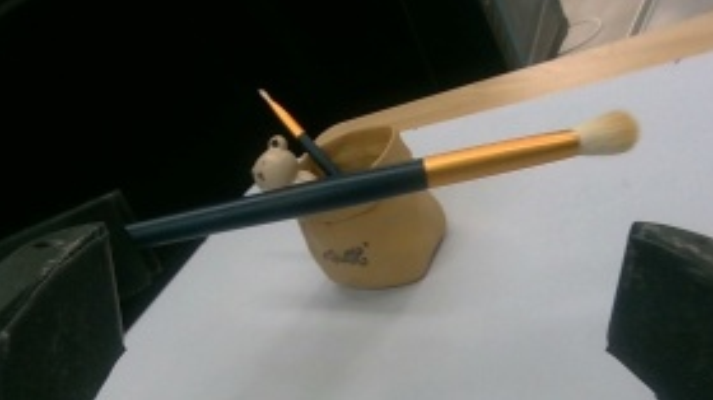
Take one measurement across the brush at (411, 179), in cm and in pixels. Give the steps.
Actual size ≈ 12.0 cm
Edge pixels: (136, 243), (637, 127)
Size in pixels = √((637 − 136)² + (243 − 127)²) = 514 px
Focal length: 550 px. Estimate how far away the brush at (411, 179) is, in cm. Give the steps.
Distance = focal length × actual size ÷ size in pixels = 550 × 12.0 ÷ 514 = 12.8 cm
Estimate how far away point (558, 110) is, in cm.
37.9
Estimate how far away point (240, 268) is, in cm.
46.9
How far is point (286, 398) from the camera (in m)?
0.311
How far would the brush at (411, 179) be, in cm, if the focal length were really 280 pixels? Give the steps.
Distance = focal length × actual size ÷ size in pixels = 280 × 12.0 ÷ 514 = 6.5 cm
